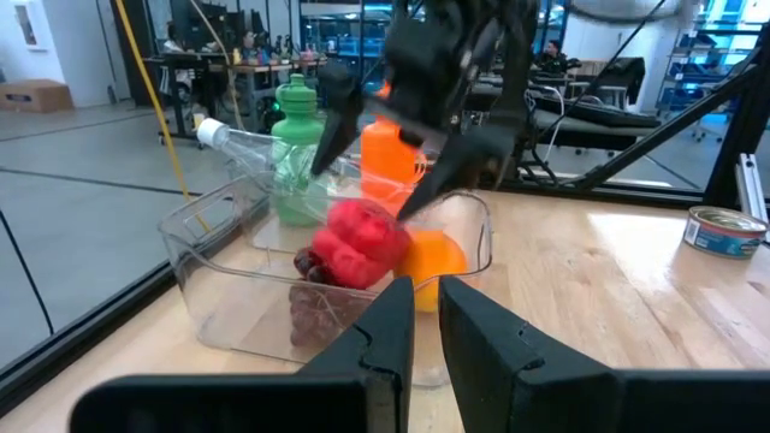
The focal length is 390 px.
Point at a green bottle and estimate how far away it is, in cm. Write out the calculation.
Pixel: (301, 194)
Edges: (295, 73), (300, 225)
Size in pixels = sqrt((300 - 295)^2 + (225 - 73)^2) = 152 px
Actual size: about 20.0 cm
Distance = focal length * actual size / size in pixels = 390 * 20.0 / 152 = 51.3 cm
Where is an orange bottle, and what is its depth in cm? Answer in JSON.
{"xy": [391, 173], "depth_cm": 50.4}
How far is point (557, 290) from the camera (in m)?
0.43
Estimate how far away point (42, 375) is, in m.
0.28
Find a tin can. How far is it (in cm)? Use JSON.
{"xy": [723, 232], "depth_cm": 51.6}
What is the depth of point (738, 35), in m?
4.19
